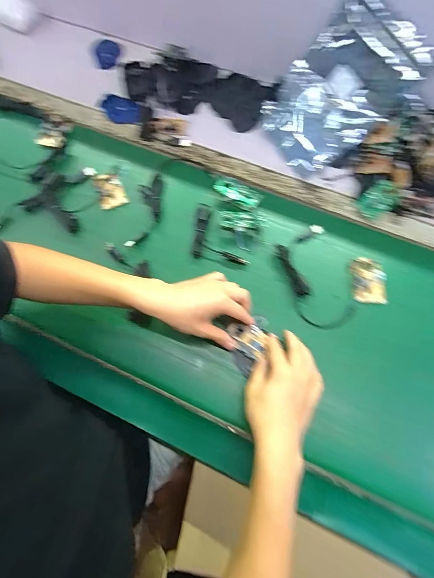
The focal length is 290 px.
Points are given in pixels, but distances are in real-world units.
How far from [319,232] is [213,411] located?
13.85 inches

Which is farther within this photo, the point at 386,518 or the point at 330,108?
the point at 330,108

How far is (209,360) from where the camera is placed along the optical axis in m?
0.451

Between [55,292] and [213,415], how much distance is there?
0.281 meters

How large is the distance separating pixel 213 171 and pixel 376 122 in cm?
33.4

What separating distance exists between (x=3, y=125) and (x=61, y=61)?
246mm

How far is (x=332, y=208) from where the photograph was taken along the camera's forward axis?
54.5 cm

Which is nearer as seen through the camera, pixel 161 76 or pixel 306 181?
pixel 306 181

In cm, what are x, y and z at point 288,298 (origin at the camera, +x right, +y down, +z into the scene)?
(11.6, 1.5, 47.9)

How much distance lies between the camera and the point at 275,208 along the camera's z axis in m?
0.545

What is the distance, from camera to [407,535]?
1.197 feet

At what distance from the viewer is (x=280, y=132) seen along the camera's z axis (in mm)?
585

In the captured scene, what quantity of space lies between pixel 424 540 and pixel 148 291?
46.9cm

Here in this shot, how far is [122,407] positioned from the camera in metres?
0.423

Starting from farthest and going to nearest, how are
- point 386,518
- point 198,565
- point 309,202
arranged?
point 309,202 → point 198,565 → point 386,518

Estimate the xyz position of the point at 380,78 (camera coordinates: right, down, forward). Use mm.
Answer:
(301, -388, 538)

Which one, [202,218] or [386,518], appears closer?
[386,518]

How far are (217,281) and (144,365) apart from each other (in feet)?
0.559

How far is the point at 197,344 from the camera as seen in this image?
1.511ft

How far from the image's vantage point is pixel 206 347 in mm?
458

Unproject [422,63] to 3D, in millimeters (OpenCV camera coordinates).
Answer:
(349, -384, 498)

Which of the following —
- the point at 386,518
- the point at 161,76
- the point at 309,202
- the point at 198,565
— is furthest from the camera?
the point at 161,76

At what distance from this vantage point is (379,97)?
1.842ft
